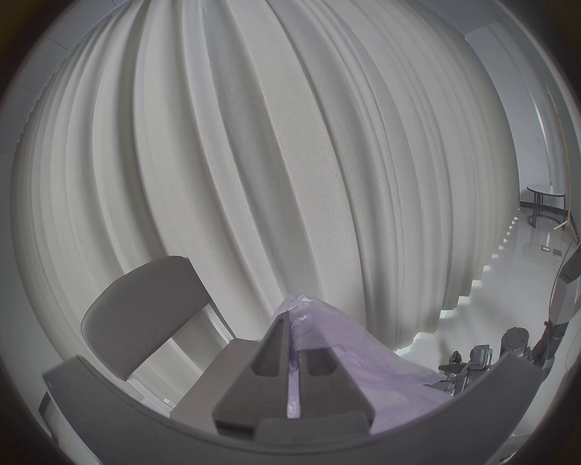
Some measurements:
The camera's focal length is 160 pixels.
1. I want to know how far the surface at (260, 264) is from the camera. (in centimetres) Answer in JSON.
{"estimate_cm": 39}
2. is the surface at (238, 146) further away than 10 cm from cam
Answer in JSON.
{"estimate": true}
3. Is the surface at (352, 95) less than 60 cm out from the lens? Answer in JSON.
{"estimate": true}
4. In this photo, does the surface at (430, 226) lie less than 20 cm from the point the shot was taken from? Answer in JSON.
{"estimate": false}
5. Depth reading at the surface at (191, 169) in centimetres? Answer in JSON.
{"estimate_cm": 38}
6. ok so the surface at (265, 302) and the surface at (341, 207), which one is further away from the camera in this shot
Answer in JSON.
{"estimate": "surface at (265, 302)"}
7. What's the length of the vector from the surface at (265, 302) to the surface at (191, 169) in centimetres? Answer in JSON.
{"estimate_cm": 50}
